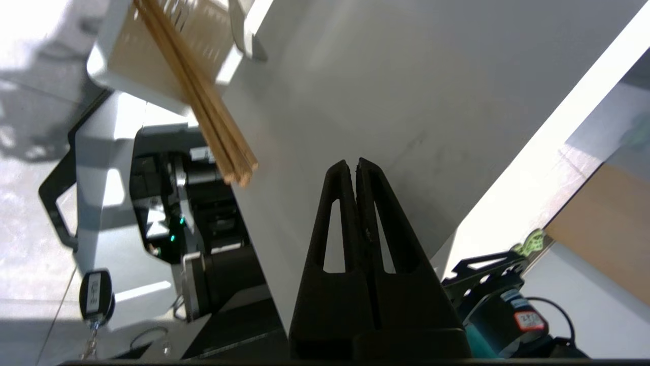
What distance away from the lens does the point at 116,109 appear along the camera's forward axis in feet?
1.64

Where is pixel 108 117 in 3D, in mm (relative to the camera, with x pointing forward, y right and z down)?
(506, -332, -108)

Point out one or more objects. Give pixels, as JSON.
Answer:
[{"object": "white cutlery caddy", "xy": [142, 64]}]

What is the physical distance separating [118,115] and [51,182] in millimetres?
223

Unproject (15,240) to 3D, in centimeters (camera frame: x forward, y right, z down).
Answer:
(87.9, -82.5, 14.4)

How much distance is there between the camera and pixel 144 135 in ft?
1.76

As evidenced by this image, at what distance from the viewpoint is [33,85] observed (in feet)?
2.21

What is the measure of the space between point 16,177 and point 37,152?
0.291ft

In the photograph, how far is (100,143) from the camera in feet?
1.73

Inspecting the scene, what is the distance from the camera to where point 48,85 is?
0.69 metres

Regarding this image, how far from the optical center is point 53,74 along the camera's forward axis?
2.225 ft

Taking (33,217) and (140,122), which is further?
(33,217)

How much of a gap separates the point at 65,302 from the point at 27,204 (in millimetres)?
417

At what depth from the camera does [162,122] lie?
0.54 m

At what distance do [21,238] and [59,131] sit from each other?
14.23 inches

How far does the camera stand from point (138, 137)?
535 mm

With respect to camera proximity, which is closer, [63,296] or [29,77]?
[29,77]
